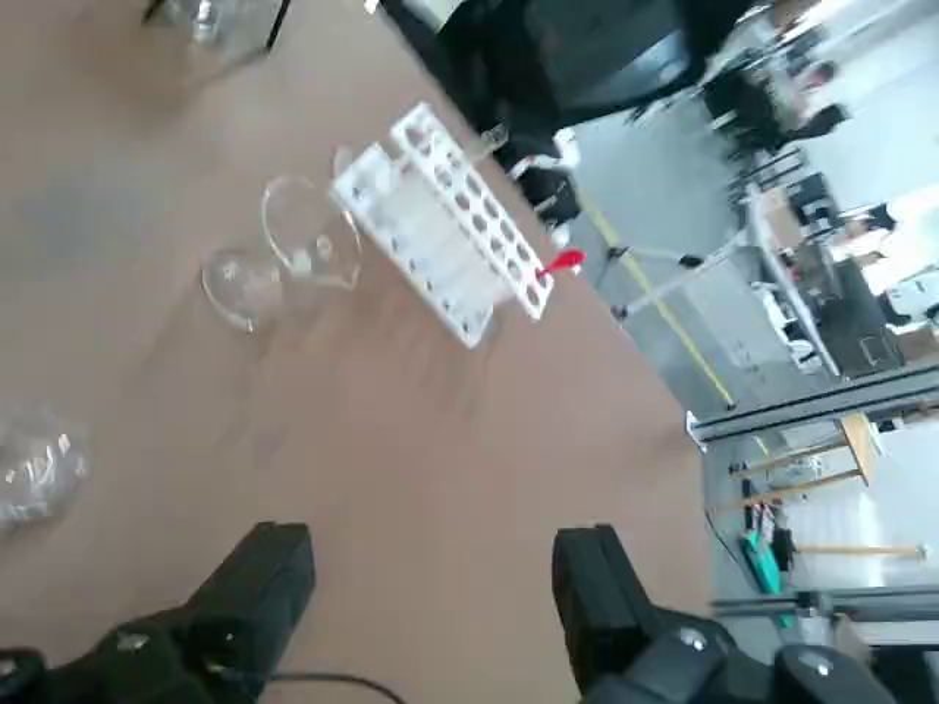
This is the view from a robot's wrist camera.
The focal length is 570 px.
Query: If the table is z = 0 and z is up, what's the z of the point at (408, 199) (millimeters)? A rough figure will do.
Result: roughly 46mm
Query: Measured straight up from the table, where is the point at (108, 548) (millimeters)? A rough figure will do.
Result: roughly 0mm
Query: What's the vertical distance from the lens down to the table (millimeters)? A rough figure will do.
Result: roughly 378mm
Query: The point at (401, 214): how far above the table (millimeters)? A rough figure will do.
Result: roughly 25mm
